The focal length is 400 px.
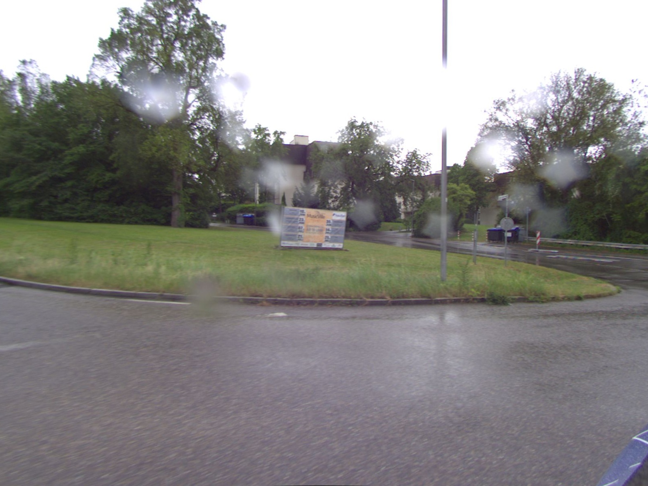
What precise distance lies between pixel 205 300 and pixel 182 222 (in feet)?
107

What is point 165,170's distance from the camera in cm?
4112

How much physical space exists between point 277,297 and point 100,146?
39518 millimetres

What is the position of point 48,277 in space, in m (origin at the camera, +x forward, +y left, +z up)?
(8.77, 6.00, -0.72)

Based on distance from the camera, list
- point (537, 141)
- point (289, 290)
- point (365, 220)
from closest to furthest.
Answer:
point (289, 290) → point (537, 141) → point (365, 220)

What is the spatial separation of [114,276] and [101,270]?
0.76 metres

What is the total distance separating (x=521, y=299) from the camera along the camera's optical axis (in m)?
9.32

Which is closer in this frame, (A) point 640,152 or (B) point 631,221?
(A) point 640,152

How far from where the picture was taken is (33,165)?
4010cm

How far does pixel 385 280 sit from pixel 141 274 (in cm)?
528

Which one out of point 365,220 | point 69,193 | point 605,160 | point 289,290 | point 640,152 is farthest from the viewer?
point 365,220

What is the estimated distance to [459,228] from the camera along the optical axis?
156 ft

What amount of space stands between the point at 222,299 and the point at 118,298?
193cm

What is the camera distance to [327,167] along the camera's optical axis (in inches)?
2045

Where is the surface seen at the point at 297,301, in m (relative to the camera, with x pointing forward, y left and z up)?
(7.94, 0.52, -1.10)

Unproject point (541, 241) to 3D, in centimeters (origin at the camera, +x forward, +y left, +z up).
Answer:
(3071, -1658, 10)

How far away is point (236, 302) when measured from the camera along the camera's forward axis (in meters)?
7.66

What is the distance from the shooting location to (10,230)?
2417 centimetres

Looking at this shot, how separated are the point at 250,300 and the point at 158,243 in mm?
12363

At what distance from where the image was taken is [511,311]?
828 cm

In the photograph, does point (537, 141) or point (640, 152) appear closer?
point (640, 152)

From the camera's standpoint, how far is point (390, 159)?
186 feet

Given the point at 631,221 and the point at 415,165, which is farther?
the point at 415,165
